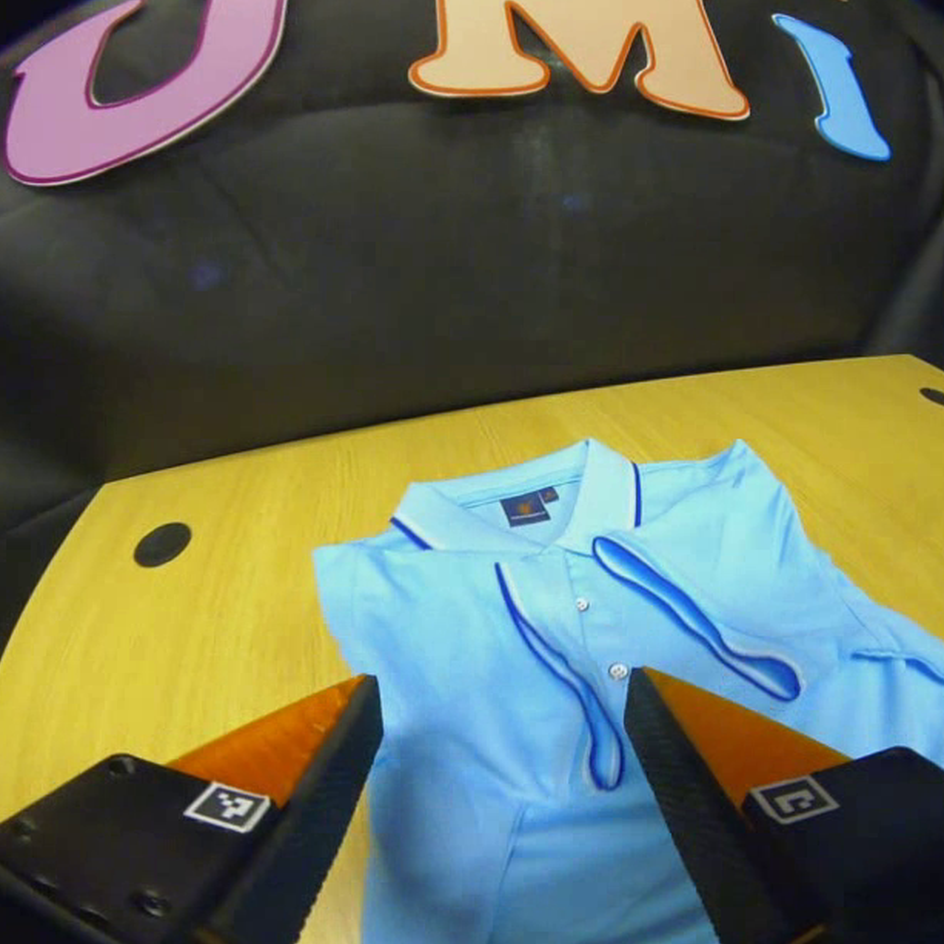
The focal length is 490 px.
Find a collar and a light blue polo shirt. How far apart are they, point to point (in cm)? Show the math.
Collar: pixel (433, 516), depth: about 32.0 cm
Light blue polo shirt: pixel (659, 570), depth: about 25.5 cm
Offset in the image plane: about 13.4 cm
Depth offset = 32.0 - 25.5 = 6.5 cm
Total distance = sqrt(offset in the image plane^2 + depth offset^2) = sqrt(13.4^2 + 6.5^2) = 14.9 cm
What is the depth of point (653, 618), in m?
0.23
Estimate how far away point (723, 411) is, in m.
0.40
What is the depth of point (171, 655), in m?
0.23
